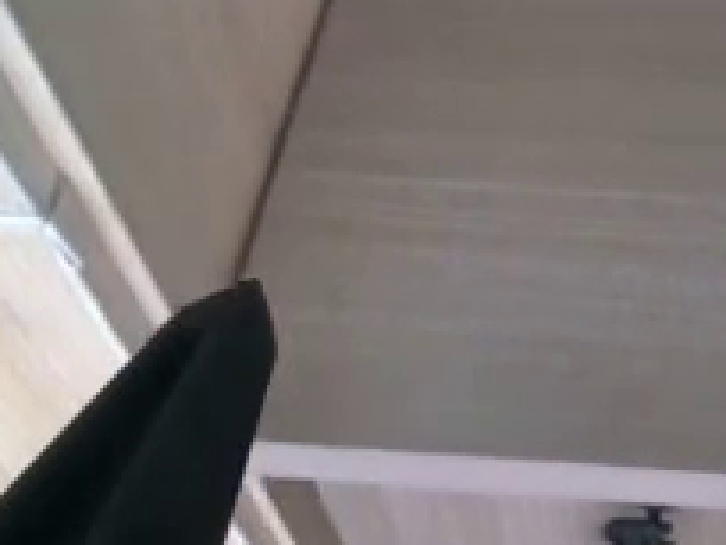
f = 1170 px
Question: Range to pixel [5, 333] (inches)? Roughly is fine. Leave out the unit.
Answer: 17

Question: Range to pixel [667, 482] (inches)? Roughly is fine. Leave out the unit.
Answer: 16

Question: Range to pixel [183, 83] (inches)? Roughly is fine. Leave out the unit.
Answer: 17

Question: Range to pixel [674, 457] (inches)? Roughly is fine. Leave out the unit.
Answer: 16

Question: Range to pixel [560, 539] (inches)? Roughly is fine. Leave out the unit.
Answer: 19

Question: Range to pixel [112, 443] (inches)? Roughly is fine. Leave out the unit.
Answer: 4

